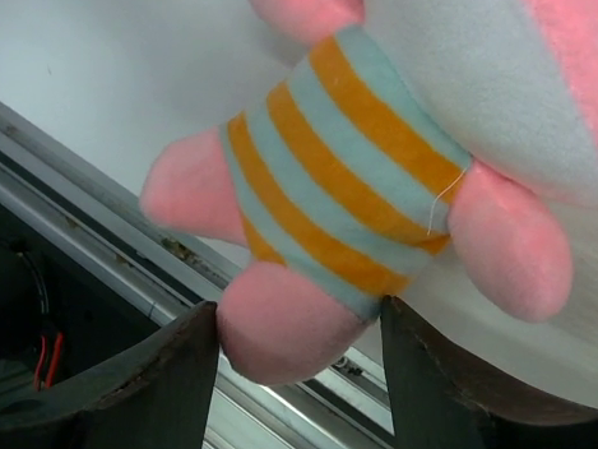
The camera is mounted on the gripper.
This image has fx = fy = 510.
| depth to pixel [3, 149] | 0.302 m |
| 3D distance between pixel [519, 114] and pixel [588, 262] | 0.094 m |
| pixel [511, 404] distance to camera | 0.070 m |
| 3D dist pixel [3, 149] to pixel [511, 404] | 0.317 m |
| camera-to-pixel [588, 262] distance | 0.172 m |
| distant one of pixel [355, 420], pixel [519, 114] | Pixel [355, 420] |
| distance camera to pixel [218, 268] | 0.237 m |
